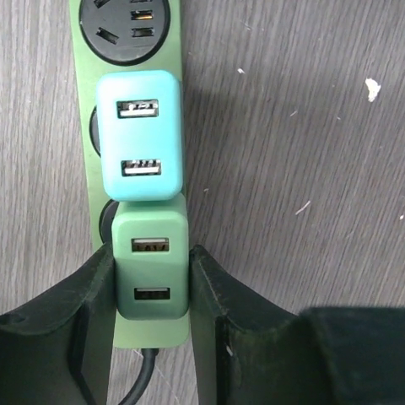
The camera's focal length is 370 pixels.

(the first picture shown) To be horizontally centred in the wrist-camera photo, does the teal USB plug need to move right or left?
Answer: Right
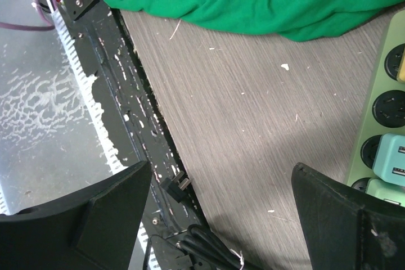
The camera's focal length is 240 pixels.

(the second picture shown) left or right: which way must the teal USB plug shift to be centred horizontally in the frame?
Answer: Left
